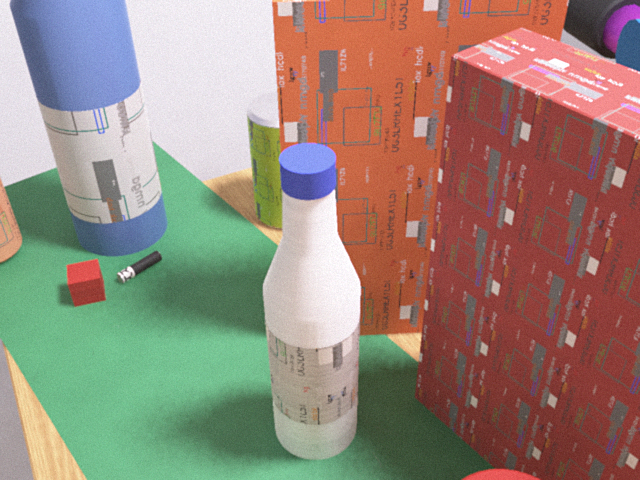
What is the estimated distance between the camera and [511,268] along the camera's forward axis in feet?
1.30

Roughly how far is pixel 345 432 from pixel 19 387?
0.855ft

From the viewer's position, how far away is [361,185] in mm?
497

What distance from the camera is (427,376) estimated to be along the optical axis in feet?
1.69

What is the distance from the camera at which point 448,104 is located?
1.260ft

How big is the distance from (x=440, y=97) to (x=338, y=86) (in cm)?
6.6

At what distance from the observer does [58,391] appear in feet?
1.81

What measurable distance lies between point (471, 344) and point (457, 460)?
98 mm

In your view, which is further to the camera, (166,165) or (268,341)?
(166,165)

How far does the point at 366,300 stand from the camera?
56.8cm

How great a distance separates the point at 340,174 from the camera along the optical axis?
1.610 feet

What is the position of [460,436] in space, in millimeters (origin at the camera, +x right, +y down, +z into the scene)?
(101, 141, 512)

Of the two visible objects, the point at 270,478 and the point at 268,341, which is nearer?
the point at 268,341

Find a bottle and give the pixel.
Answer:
(312,312)

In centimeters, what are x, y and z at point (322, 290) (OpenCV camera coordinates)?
(0.1, 2.9, 40.9)

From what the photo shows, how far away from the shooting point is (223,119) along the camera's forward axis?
3.687 ft

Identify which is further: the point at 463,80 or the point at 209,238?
the point at 209,238

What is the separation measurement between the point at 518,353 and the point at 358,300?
100 mm
